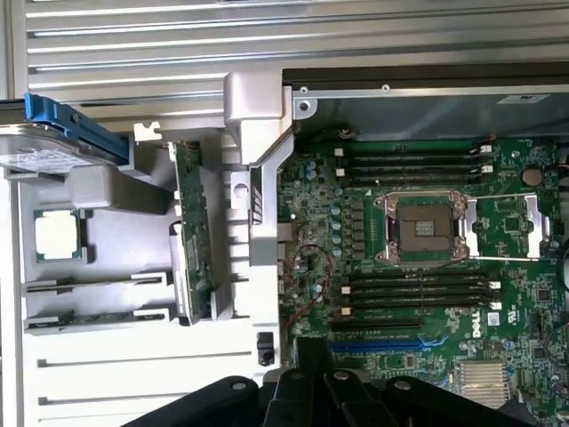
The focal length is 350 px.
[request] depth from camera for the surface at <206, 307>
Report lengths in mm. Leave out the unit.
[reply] 329
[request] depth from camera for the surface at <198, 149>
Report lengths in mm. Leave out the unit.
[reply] 342
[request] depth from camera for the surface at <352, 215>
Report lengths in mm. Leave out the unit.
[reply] 358
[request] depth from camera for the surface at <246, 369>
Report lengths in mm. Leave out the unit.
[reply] 372
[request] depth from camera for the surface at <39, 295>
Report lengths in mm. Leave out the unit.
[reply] 349
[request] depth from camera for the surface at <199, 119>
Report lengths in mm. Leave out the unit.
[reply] 383
